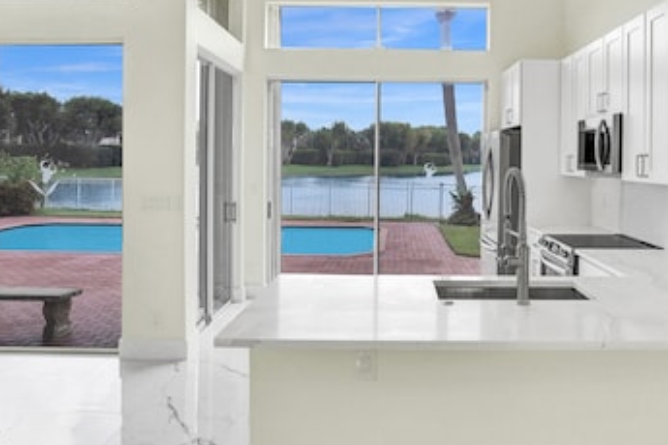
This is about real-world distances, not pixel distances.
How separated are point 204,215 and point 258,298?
3.61 m

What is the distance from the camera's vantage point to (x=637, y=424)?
97.4 inches

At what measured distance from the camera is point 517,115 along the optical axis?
578 centimetres

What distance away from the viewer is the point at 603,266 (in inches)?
142

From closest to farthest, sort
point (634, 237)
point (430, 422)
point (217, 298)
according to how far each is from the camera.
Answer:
point (430, 422), point (634, 237), point (217, 298)

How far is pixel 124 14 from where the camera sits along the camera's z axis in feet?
16.4

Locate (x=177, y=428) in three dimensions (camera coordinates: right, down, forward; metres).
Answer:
(-0.76, 1.01, 3.87)

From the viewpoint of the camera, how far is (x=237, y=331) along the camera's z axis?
229cm

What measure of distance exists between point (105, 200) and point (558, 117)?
3.39 meters

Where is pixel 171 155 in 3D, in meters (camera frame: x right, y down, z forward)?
(-1.06, -0.45, 5.01)

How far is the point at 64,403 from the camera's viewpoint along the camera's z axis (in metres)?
4.29

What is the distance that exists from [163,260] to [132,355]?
65 centimetres

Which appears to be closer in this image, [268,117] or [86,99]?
[86,99]

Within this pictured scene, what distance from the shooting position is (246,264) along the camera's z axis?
7164mm

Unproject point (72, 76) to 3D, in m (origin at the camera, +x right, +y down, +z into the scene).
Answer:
(-1.77, -1.00, 5.18)

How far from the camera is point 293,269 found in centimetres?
736

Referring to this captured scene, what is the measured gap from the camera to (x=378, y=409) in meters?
2.56

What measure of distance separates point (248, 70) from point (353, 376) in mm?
4871

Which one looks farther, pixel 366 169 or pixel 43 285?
pixel 366 169

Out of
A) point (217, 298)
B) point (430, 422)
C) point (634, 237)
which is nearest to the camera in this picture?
point (430, 422)

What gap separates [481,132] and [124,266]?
136 inches

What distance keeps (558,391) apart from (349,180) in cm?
468

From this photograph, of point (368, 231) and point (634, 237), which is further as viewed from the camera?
point (368, 231)
